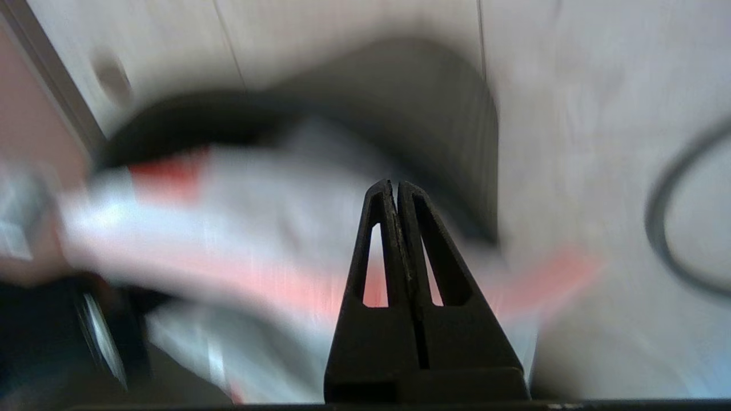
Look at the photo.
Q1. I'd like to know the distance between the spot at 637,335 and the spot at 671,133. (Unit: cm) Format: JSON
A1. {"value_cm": 31.2}

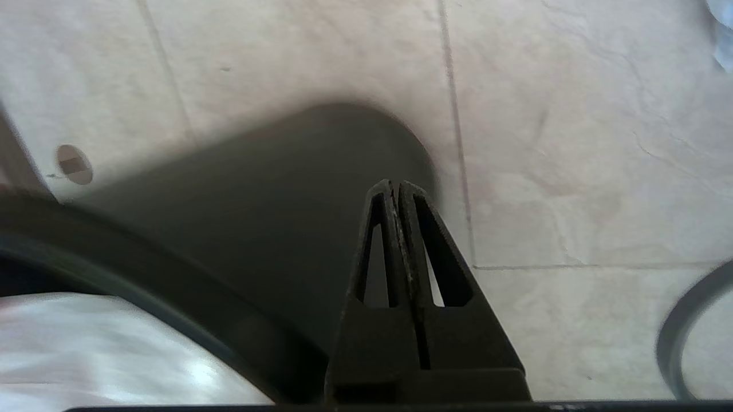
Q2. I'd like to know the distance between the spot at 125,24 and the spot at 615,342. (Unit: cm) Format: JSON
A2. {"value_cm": 65.6}

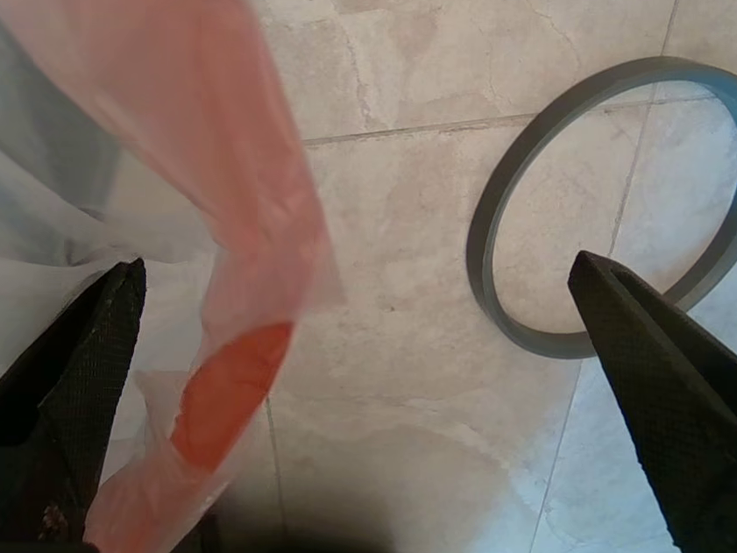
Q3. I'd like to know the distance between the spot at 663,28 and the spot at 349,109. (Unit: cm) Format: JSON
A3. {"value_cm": 23.6}

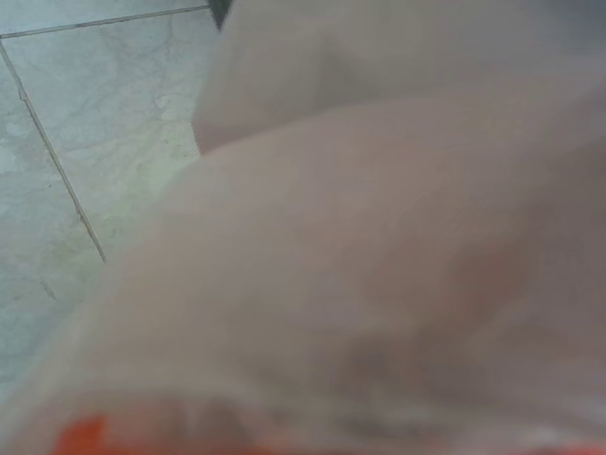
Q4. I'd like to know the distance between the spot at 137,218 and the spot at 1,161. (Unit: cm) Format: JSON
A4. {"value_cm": 13.1}

